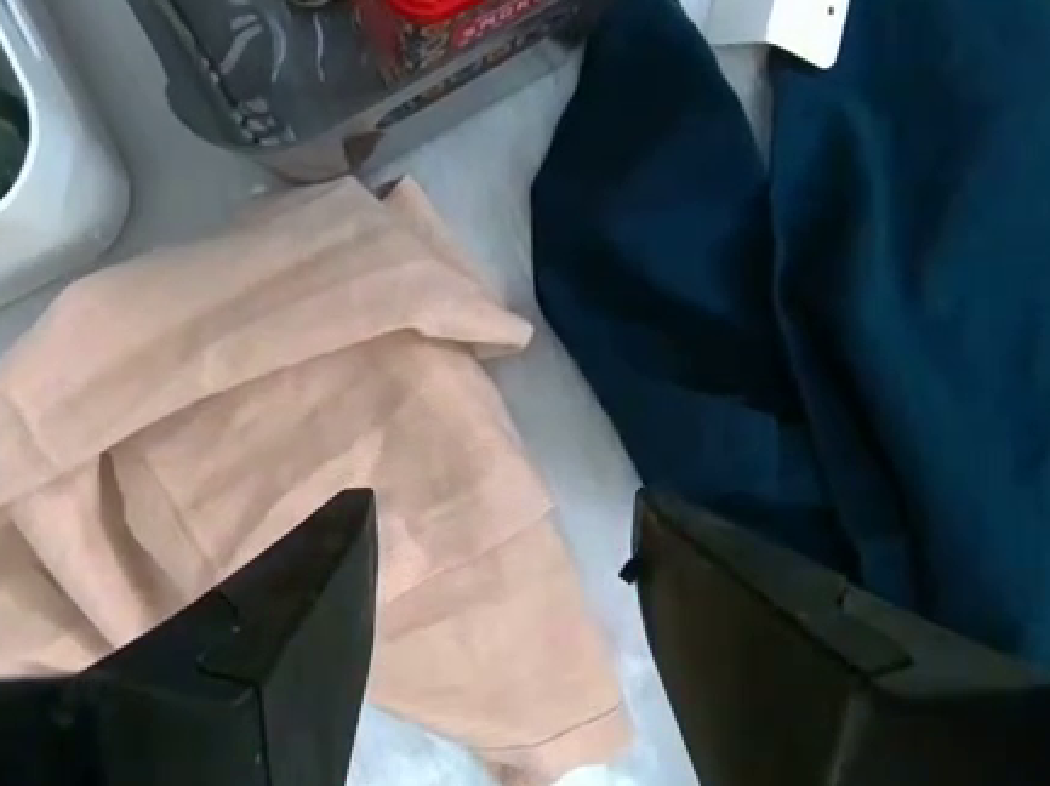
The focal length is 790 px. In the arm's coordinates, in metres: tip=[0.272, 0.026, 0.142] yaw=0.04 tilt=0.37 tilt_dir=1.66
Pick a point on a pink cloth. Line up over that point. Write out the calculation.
Pink cloth: pixel (255, 408)
Spot straight below the gripper: (481, 454)
Gap right in the image: about -0.066 m
Gap up in the image: about 0.013 m
Image right, in the arm's axes = (cos(yaw), sin(yaw)) = (cos(0.04), sin(0.04)) = (0.999, 0.040)
Image up, in the arm's axes = (-sin(yaw), cos(yaw)) = (-0.040, 0.999)
Move = gap right * image right + gap up * image up = -0.066 * (0.999, 0.040) + 0.013 * (-0.040, 0.999) = (-0.066, 0.010) m
Goal = tip + move = (0.272, 0.026) + (-0.066, 0.010) = (0.206, 0.036) m
Distance to move = sqrt((-0.066)^2 + 0.010^2) = 0.067 m
Lined up before moving (within 0.02 m)? 0.067 >= 0.02, so no
